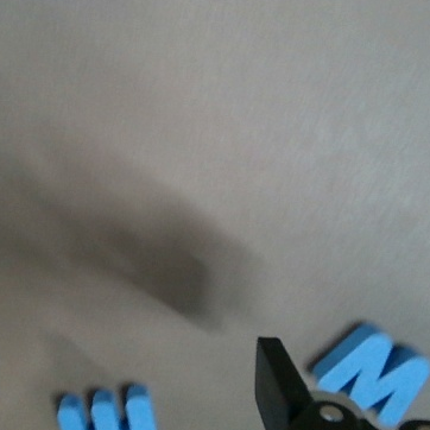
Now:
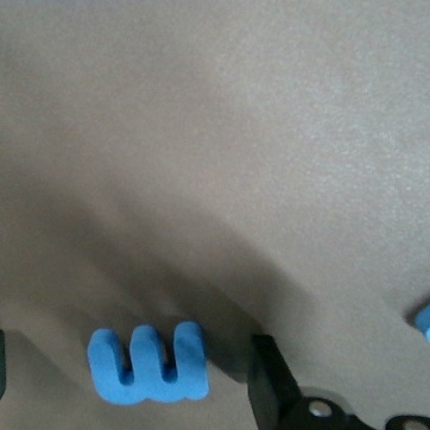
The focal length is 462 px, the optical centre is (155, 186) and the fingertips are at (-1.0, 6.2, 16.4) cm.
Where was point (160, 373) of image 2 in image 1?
[117, 427]
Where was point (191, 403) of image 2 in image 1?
out of view
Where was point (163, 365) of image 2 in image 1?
[119, 420]
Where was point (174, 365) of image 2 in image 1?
[127, 420]
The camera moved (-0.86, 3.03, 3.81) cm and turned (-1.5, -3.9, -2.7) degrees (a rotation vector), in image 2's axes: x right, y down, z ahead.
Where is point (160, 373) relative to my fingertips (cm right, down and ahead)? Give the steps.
Match in image 1: (117, 427)
Lens distortion: small
Corrected for the turn = (117, 427) rotated by (1.5, 3.9, 2.7) degrees = (138, 410)
Parallax in y = 410 - 373 = 37 px
Pixels from centre = 410 - 186 = 224 px
Depth = (focal length · move down - pixels from centre · move ahead) / parallax = (462 · 3.03 - 224 · 3.81) / 37 = (1399.86 - 853.44) / 37 = 546.42 / 37 = 14.8 cm
Right of the camera = (x - centre x) · depth / focal length = (160 - 155) · 14.8 / 462 = 0.2 cm
Down from the camera = (y - centre y) · depth / focal length = (373 - 186) · 14.8 / 462 = 6.0 cm
From the fingertips = (right, down, depth) - fingertips = (0.2, 6.0, 14.8) - (-1.0, 6.2, 16.4) = (1.2, -0.2, -1.6) cm
Between the fingers? yes
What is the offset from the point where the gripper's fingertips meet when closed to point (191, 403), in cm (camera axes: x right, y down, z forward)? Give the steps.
Match in image 1: out of view, so can't triangulate
Depth ≈ 15.4 cm
Right of the camera = (x - centre x) · depth / focal length = (191 - 155) · 15.4 / 462 = 1.2 cm
Down from the camera = (y - centre y) · depth / focal length = (403 - 186) · 15.4 / 462 = 7.2 cm
From the fingertips = (right, down, depth) - fingertips = (1.2, 7.2, 15.4) - (-1.0, 6.2, 16.4) = (2.2, 1.0, -1.0) cm
Between the fingers? maybe
